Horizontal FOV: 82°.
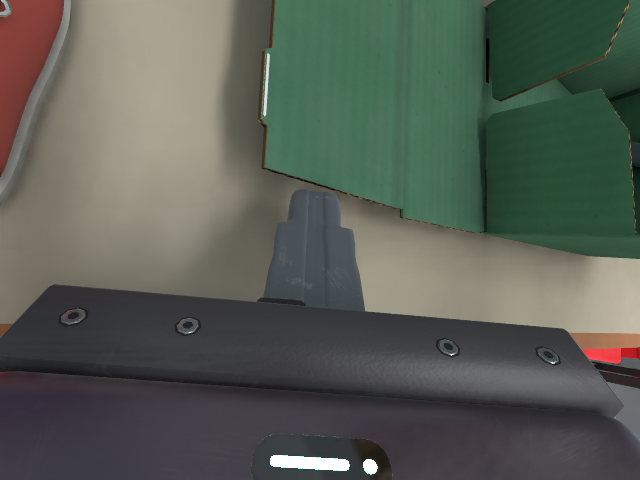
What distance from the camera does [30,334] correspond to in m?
0.06

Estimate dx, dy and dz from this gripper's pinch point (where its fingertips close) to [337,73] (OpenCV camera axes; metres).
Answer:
(0.011, -0.064, 0.006)

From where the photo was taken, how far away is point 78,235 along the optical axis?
149mm

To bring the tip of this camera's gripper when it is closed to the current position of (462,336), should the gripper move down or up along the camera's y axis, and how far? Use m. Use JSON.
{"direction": "down", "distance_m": 0.033}

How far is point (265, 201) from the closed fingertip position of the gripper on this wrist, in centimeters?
4.2

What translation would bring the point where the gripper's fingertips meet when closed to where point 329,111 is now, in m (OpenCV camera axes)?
(0.007, -0.045, 0.002)

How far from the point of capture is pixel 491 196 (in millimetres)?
245

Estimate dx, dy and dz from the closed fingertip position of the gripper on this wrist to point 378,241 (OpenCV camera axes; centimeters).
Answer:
(4.0, 1.4, 7.3)

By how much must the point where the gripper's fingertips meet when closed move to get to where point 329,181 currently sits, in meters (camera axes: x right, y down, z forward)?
(0.007, -0.013, 0.000)

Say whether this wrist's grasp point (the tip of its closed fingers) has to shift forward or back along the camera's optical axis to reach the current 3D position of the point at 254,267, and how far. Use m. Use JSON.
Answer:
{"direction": "forward", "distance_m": 0.026}

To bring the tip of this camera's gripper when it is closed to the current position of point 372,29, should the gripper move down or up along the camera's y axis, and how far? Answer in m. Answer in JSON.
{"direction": "up", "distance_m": 0.094}

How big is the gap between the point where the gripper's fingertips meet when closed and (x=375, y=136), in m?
0.05

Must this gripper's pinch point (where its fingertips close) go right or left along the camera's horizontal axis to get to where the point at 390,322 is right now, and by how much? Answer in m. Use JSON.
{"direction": "right", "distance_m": 0.018}

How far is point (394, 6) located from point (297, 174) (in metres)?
0.12

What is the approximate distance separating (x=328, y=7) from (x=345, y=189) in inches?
3.25

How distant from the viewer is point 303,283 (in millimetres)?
104

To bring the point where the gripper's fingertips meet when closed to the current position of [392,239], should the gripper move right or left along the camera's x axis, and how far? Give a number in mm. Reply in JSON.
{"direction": "right", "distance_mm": 50}

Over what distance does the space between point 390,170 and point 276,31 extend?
84 millimetres

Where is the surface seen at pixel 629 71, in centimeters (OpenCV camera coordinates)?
(28.5, -15.5, 34.1)

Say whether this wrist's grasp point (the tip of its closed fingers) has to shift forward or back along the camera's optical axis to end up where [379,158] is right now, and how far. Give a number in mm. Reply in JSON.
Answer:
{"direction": "forward", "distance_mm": 23}
